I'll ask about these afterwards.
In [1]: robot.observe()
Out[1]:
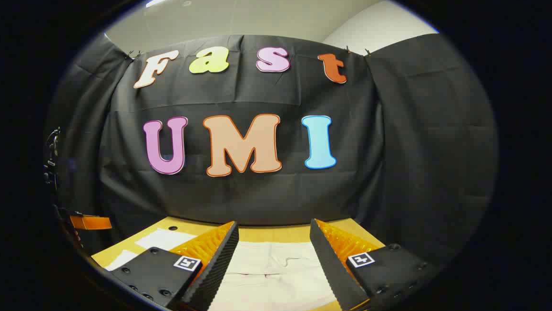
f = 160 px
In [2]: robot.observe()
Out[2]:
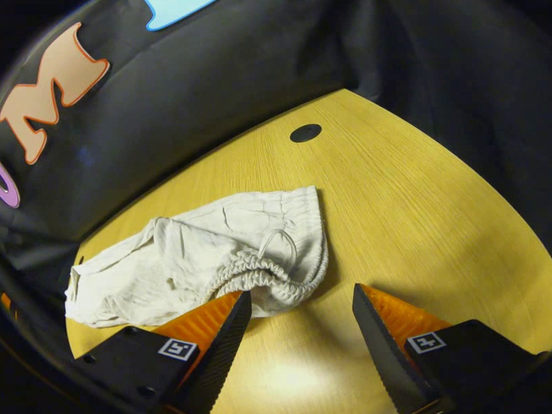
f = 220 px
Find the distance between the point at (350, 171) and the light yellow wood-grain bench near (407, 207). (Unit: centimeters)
8.6 centimetres
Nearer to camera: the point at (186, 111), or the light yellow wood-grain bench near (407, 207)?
the light yellow wood-grain bench near (407, 207)
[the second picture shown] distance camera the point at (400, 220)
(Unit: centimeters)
17.3 centimetres
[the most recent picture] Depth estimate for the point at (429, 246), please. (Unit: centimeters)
14.5 centimetres
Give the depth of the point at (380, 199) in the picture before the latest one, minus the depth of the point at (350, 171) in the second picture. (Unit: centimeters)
50.7 centimetres
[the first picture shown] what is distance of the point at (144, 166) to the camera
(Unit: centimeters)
54.3 centimetres
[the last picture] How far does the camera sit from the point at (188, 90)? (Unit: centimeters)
31.3 centimetres
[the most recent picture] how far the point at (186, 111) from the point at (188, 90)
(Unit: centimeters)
4.8 centimetres
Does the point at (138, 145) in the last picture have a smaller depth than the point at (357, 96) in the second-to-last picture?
yep
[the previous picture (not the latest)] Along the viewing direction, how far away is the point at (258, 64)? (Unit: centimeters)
67.0 centimetres
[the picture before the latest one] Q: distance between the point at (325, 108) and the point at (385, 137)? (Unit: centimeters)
45.1 centimetres
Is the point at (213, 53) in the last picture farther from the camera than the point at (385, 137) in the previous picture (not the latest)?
nope
